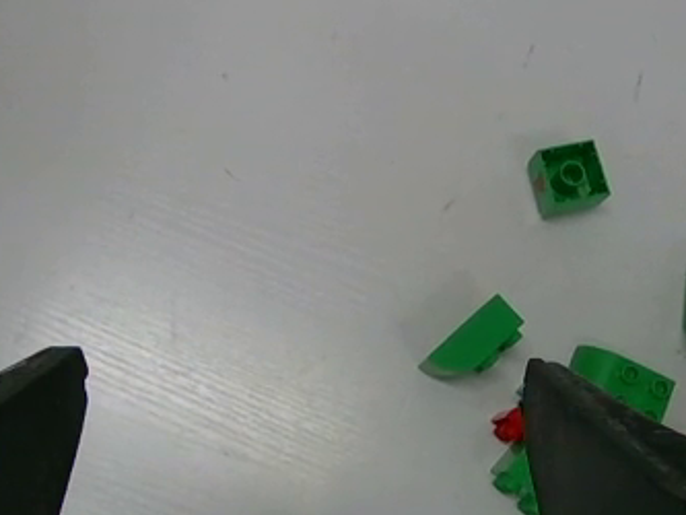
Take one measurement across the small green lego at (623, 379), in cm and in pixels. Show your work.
True span ≈ 5.0 cm
Endpoints: (573, 354), (668, 402)
Span in the image = sqrt((668 - 573)^2 + (402 - 354)^2) = 106 px
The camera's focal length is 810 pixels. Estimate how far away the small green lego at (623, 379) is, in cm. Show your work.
Distance = focal length * true span / span in the image = 810 * 5.0 / 106 = 38.2 cm
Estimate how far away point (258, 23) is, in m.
0.449
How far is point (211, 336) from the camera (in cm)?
40.7
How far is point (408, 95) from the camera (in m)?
0.443
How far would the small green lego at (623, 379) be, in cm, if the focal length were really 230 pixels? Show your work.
Distance = focal length * true span / span in the image = 230 * 5.0 / 106 = 10.8 cm
